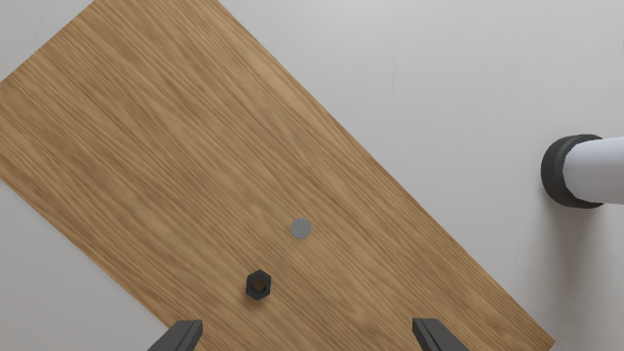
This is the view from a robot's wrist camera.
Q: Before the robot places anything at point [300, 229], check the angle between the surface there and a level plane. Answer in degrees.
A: ~0 degrees
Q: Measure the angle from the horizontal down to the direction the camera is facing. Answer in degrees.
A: ~83 degrees
